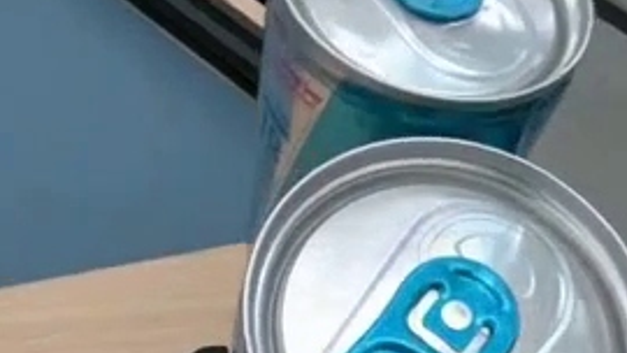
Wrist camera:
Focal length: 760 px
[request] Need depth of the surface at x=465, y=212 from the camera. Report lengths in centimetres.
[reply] In this image, the depth of the surface at x=465, y=212 is roughly 9.7 centimetres.
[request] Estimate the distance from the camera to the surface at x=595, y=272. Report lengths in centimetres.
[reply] The estimated depth of the surface at x=595, y=272 from the camera is 9.4 centimetres.
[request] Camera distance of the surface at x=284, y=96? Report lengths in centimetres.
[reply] The distance between the camera and the surface at x=284, y=96 comes out to 12.5 centimetres.
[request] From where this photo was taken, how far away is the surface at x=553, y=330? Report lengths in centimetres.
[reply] In camera coordinates, the surface at x=553, y=330 has a depth of 9.0 centimetres.
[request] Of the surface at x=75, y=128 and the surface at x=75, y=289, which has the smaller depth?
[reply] In the comparison between the surface at x=75, y=128 and the surface at x=75, y=289, the closer to the camera is the surface at x=75, y=289.
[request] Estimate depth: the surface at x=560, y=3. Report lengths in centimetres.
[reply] In this image, the depth of the surface at x=560, y=3 is roughly 12.1 centimetres.
